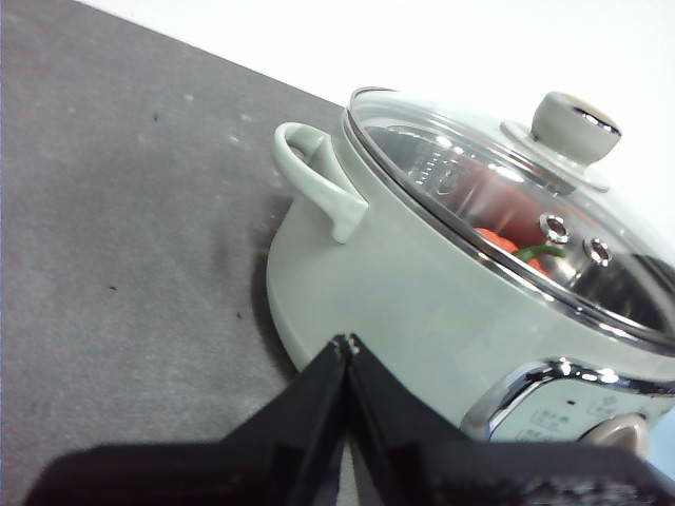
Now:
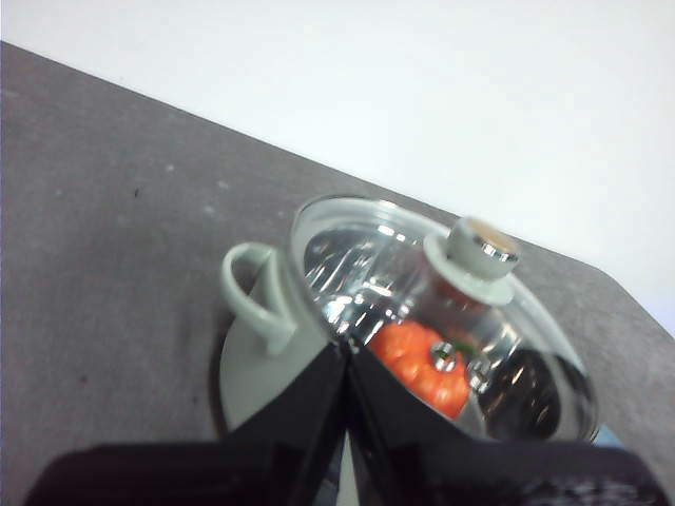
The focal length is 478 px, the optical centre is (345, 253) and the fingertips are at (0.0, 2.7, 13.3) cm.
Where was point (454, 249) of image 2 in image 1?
[543, 127]
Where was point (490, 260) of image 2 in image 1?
[591, 132]
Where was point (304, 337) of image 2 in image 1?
[380, 213]
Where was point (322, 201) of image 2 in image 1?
[372, 92]
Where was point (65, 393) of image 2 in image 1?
[93, 301]
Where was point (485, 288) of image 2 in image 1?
[582, 170]
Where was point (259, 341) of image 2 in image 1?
[324, 221]
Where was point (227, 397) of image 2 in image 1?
[279, 305]
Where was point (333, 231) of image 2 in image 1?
[386, 132]
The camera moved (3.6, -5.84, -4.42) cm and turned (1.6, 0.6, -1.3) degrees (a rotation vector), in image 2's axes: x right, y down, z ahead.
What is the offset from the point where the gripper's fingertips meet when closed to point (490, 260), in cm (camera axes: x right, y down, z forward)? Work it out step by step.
In image 1: (591, 132)
Lens distortion: small
With the camera's turn undone = (591, 132) rotated by (-1.6, -0.6, 1.3) degrees = (586, 152)
Parallax in y = 152 - 260 = -108 px
Pixels from centre = 152 - 253 = -101 px
Depth = (focal length × move down - pixels from centre × move ahead) / parallax = (478 × (-5.84) - (-101) × (-4.42)) / (-108) = (-2791.52 - 446.42) / (-108) = -3237.94 / (-108) = 30.0 cm
Right of the camera = (x - centre x) × depth / focal length = (490 - 345) × 30.0 / 478 = 9.1 cm
Down from the camera = (y - centre y) × depth / focal length = (260 - 253) × 30.0 / 478 = 0.4 cm
Offset = (right, down, depth) - fingertips = (9.1, 0.4, 30.0) - (0.0, 2.7, 13.3) = (9.1, -2.3, 16.7) cm
Is that point where the fingertips would close? no
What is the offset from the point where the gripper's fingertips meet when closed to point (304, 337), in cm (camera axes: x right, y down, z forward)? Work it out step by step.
In image 1: (380, 213)
Lens distortion: small
With the camera's turn undone = (380, 213) rotated by (-1.6, -0.6, 1.3) degrees = (376, 227)
Parallax in y = 227 - 337 = -110 px
Pixels from centre = 227 - 253 = -26 px
Depth = (focal length × move down - pixels from centre × move ahead) / parallax = (478 × (-5.84) - (-26) × (-4.42)) / (-110) = (-2791.52 - 114.92) / (-110) = -2906.44 / (-110) = 26.4 cm
Right of the camera = (x - centre x) × depth / focal length = (304 - 345) × 26.4 / 478 = -2.3 cm
Down from the camera = (y - centre y) × depth / focal length = (337 - 253) × 26.4 / 478 = 4.6 cm
Offset = (right, down, depth) - fingertips = (-2.3, 4.6, 26.4) - (0.0, 2.7, 13.3) = (-2.3, 1.9, 13.1) cm
Is that point where the fingertips would close? no
